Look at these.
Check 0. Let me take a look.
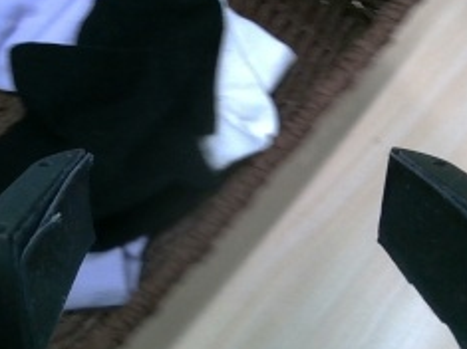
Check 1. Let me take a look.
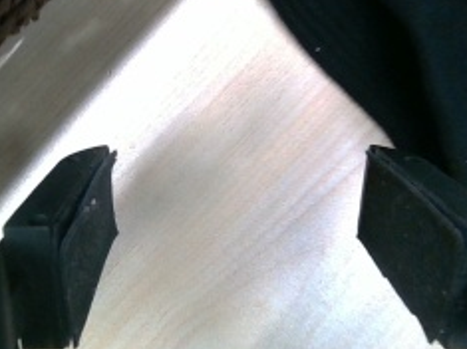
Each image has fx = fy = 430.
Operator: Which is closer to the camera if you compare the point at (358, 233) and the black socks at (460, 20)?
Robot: point at (358, 233)
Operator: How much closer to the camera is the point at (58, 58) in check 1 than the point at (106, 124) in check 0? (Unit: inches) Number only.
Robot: 3.9
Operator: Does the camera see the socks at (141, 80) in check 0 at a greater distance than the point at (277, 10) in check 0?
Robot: no
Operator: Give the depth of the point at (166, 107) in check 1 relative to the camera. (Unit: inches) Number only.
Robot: 5.4
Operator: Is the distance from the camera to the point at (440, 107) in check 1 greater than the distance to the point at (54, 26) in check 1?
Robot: yes
